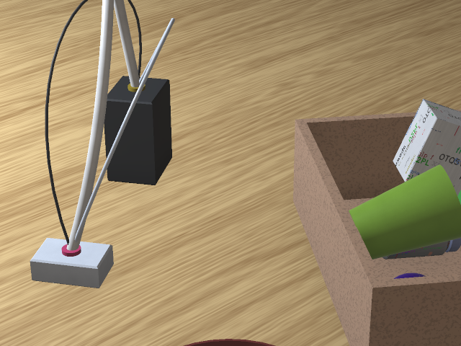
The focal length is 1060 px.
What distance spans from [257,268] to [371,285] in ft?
0.894

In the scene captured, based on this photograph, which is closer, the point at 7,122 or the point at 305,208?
the point at 305,208

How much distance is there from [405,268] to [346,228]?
0.181 metres

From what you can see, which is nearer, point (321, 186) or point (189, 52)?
point (321, 186)

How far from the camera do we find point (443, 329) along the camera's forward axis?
1055 mm

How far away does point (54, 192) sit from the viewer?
4.010ft

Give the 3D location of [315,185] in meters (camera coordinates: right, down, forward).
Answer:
(0.102, 0.015, 1.266)

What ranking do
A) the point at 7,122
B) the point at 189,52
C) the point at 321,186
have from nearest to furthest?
the point at 321,186 → the point at 7,122 → the point at 189,52

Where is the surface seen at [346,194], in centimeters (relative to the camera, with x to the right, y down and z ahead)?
(15.6, 2.8, 142.1)

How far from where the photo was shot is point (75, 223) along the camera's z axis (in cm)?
124.0

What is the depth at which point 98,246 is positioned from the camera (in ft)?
4.158

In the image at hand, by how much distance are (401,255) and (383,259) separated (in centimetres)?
3.1

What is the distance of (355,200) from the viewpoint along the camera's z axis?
1424mm

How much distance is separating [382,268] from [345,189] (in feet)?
0.576

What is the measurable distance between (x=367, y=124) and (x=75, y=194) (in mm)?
407

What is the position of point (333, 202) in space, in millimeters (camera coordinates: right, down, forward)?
(114, 32, 1174)

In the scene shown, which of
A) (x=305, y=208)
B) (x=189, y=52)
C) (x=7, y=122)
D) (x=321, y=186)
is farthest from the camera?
(x=189, y=52)

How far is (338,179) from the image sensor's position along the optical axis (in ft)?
4.621

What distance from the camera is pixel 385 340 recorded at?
105.2cm

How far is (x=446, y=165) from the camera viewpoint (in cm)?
124.6

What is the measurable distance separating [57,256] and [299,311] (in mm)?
291

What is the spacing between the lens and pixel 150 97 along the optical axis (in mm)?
1428
